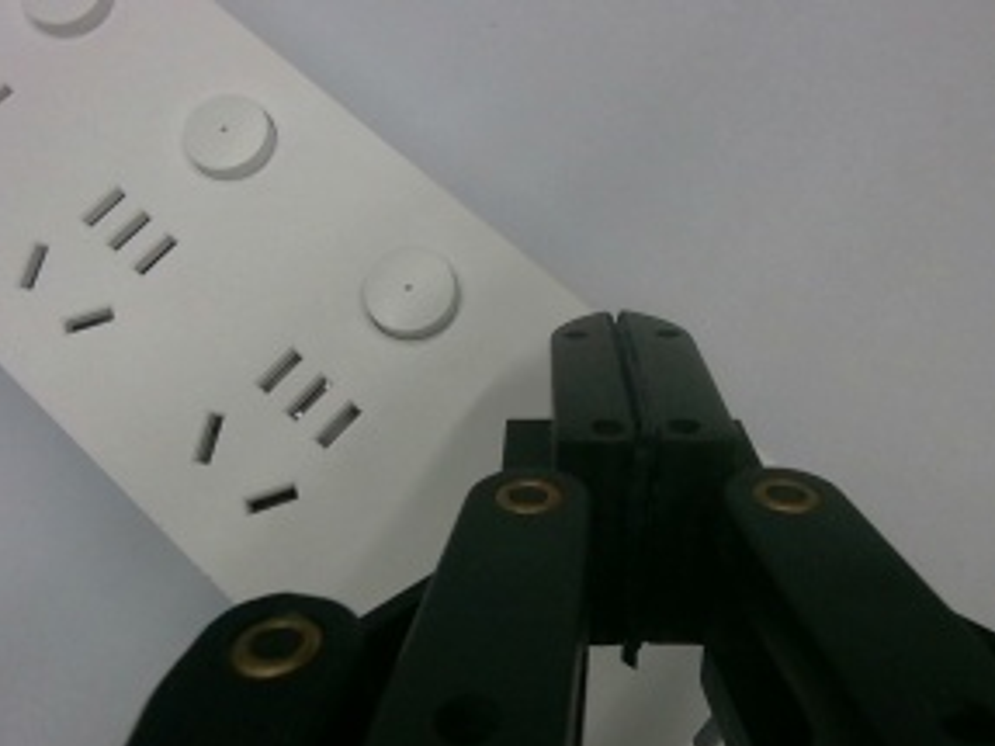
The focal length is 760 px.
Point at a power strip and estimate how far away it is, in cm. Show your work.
Position in the image: (261, 317)
Edge pixels: (39, 400), (300, 76)
Size in the image = √((300 − 39)² + (400 − 76)²) = 416 px
True size ≈ 6.7 cm
Distance = focal length × true size ÷ size in the image = 760 × 6.7 ÷ 416 = 12.2 cm
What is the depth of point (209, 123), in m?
0.124
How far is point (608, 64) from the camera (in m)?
0.163
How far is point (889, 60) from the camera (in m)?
0.163
